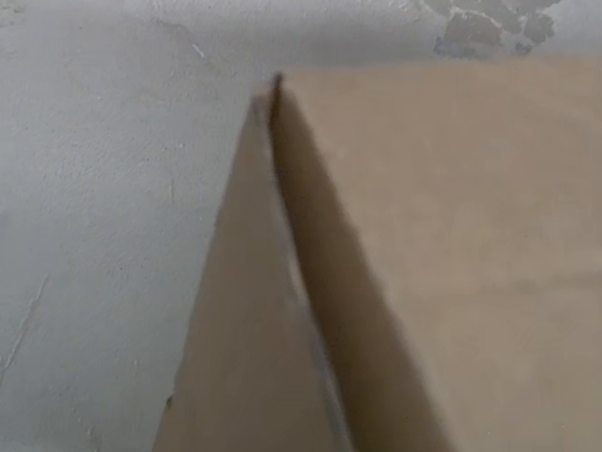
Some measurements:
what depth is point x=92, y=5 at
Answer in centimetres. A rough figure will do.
approximately 27 centimetres
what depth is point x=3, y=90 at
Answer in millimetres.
approximately 240 millimetres
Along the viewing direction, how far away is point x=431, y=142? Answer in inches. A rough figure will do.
approximately 3 inches
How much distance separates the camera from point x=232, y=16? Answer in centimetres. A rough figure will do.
approximately 29 centimetres
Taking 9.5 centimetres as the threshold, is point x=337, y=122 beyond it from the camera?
nope
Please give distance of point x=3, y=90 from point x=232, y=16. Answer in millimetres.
approximately 116 millimetres
